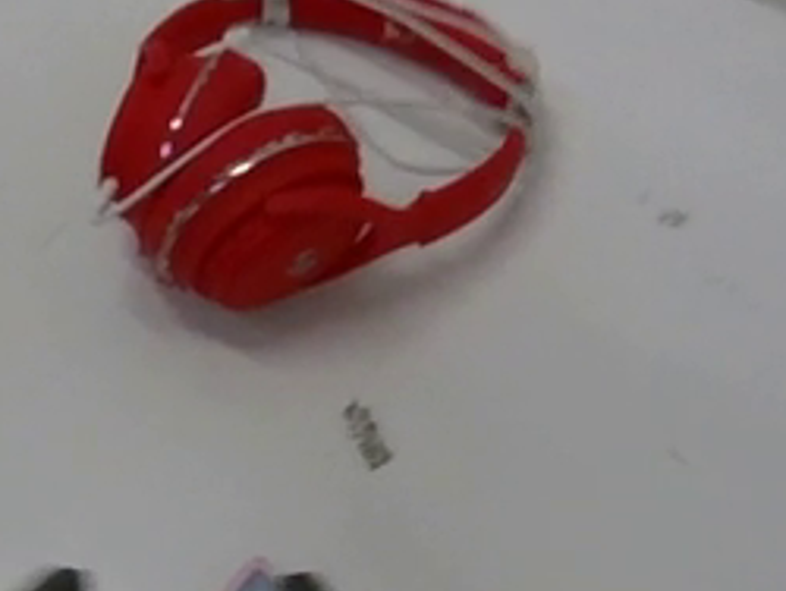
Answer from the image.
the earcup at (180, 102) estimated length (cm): 7
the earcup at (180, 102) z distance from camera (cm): 48
